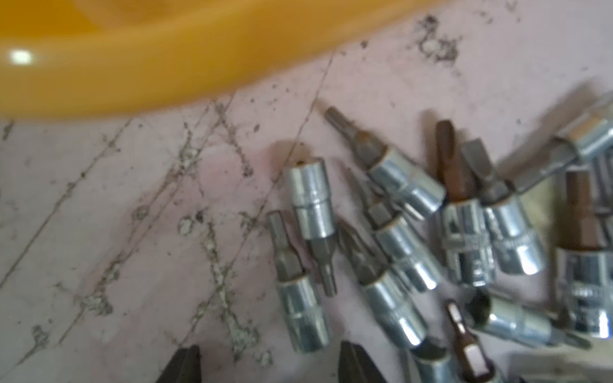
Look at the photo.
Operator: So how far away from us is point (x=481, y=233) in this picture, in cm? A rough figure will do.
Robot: Depth: 9 cm.
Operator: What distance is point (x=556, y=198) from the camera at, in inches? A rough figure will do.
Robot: Somewhere near 4 in.
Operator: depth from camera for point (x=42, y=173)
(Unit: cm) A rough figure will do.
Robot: It's about 9 cm away.
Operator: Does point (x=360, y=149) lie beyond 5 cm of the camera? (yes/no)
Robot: yes
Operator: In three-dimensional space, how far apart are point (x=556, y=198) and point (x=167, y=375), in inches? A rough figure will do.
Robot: It comes to 4 in.
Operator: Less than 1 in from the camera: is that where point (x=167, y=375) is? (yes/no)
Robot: no
